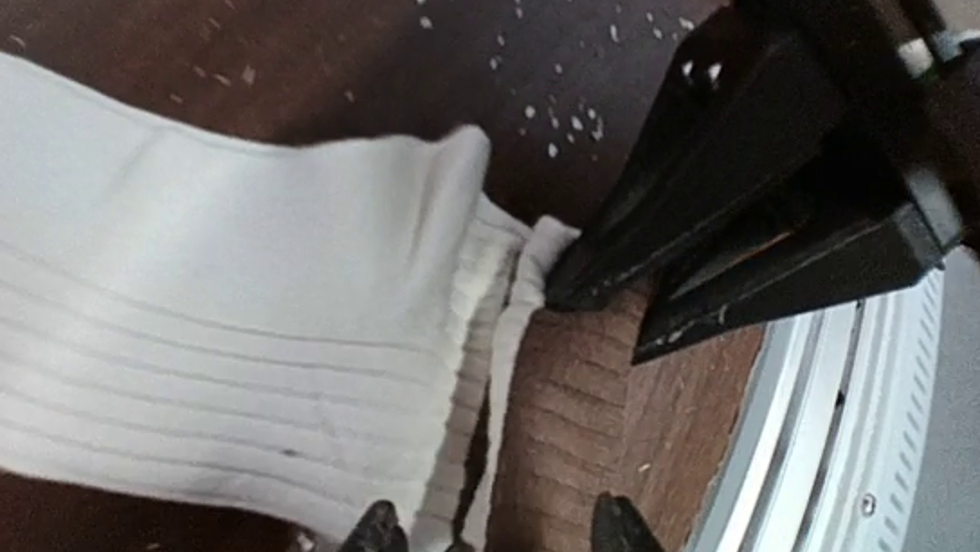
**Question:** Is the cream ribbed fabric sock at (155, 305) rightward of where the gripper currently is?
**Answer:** No.

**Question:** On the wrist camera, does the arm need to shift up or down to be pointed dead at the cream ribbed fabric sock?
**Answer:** Shift up.

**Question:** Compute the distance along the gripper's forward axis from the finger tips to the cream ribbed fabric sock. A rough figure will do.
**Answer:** I'd say 0.03 metres.

